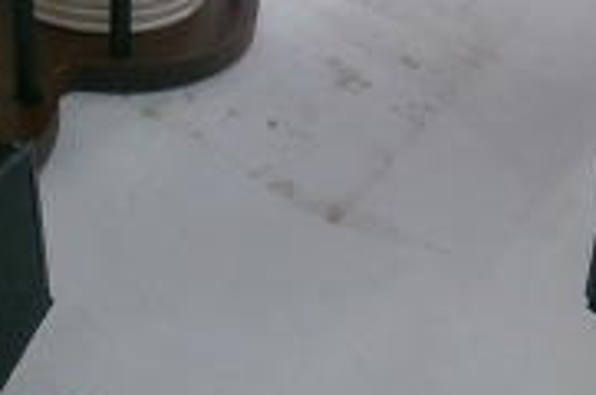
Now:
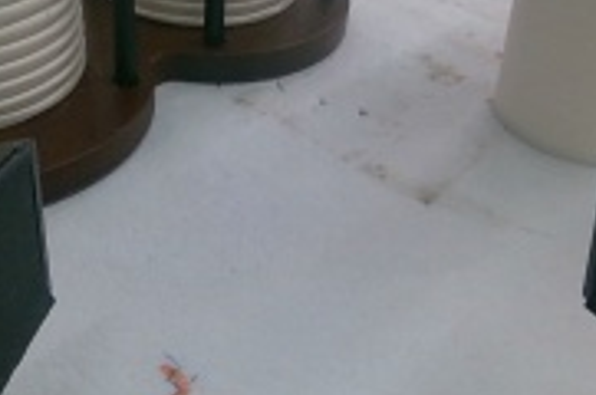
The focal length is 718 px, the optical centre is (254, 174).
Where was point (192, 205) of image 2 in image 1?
[100, 232]
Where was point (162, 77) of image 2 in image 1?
[67, 88]
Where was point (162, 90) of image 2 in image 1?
[68, 103]
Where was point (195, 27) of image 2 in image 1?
[100, 34]
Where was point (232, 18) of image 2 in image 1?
[138, 25]
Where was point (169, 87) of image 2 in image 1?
[74, 99]
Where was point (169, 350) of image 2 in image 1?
[79, 393]
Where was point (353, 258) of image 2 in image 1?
[263, 283]
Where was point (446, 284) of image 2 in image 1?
[352, 307]
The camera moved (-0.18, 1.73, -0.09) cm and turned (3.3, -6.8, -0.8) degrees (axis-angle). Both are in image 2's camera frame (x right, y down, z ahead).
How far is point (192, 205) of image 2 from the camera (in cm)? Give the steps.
Match in image 1: (100, 232)
Lens distortion: small
Without the rotation = (100, 232) rotated by (-3.3, 6.8, 0.8) degrees = (186, 271)
Disparity in y = 271 - 205 = 66 px
Pixels from centre = 271 - 174 = 97 px
Depth = (focal length * move down - pixels from centre * move ahead) / disparity = (718 * 1.73 - 97 * (-0.09)) / 66 = (1242.14 - (-8.73)) / 66 = 1250.87 / 66 = 19.0 cm
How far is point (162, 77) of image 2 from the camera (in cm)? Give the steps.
Match in image 1: (67, 88)
Lens distortion: small
Without the rotation = (67, 88) rotated by (-3.3, 6.8, 0.8) degrees = (157, 129)
Disparity in y = 129 - 77 = 52 px
Pixels from centre = 129 - 174 = -45 px
Depth = (focal length * move down - pixels from centre * move ahead) / disparity = (718 * 1.73 - (-45) * (-0.09)) / 52 = (1242.14 - 4.05) / 52 = 1238.09 / 52 = 23.8 cm
